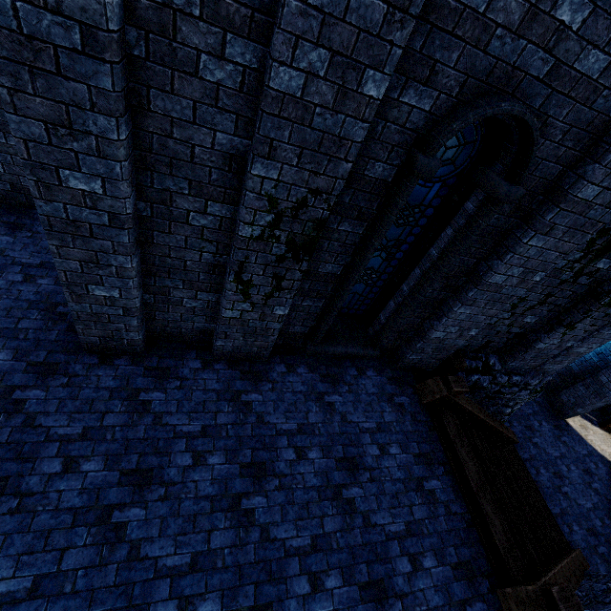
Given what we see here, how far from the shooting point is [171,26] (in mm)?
2352

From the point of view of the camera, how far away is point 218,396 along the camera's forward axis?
4922 millimetres

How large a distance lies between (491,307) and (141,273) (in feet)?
18.4

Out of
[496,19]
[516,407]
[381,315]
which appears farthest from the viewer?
[516,407]

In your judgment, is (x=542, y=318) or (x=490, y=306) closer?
(x=490, y=306)

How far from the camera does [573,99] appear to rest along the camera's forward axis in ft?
10.4

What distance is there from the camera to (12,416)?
153 inches

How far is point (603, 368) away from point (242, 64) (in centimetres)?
1446

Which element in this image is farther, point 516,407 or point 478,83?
point 516,407

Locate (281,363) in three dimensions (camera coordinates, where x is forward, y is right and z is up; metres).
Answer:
(5.73, -0.46, -1.08)

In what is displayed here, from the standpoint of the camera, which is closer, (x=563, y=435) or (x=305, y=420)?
(x=305, y=420)

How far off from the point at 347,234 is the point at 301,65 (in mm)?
2006

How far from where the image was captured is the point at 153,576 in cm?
337

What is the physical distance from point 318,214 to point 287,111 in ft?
3.55

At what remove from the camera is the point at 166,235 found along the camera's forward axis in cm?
371

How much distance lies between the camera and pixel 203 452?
14.2 feet

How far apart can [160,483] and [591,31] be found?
6607mm

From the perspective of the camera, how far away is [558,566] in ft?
17.4

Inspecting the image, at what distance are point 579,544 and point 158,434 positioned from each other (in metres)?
11.7

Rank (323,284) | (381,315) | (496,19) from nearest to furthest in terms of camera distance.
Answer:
(496,19) < (323,284) < (381,315)

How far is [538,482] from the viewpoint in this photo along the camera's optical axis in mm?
9484

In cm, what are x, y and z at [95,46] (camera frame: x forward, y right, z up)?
(217, -149, 184)

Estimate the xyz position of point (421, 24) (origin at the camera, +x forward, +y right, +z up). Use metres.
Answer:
(2.54, 0.97, 2.34)
